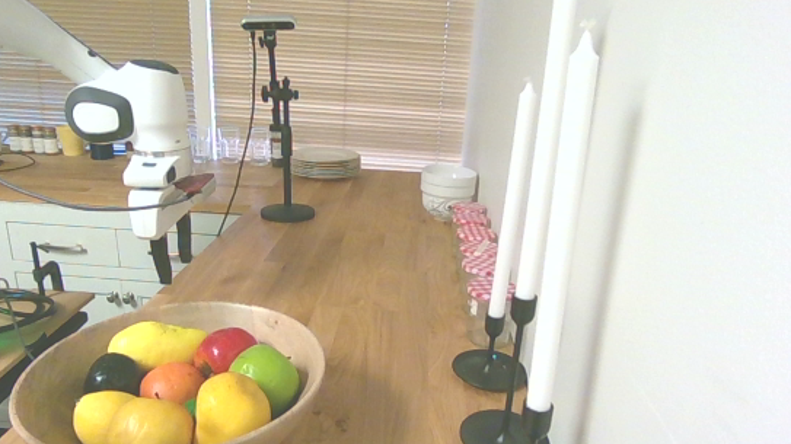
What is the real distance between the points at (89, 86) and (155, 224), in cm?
22.5
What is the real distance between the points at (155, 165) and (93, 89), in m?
0.14
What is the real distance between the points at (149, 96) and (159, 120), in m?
0.04
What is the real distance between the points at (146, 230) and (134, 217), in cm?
2.5
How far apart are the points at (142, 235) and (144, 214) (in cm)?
3.3
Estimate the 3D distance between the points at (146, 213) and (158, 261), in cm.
10.7
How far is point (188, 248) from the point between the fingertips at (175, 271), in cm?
5.0
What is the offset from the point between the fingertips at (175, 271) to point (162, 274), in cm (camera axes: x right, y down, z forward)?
-0.3, 0.2, -5.3
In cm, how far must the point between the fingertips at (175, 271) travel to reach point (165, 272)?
5.5
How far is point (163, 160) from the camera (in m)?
0.88
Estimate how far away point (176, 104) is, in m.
0.86
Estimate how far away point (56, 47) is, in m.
0.92
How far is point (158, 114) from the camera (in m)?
0.85
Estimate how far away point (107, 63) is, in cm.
95.5
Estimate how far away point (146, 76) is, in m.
0.83
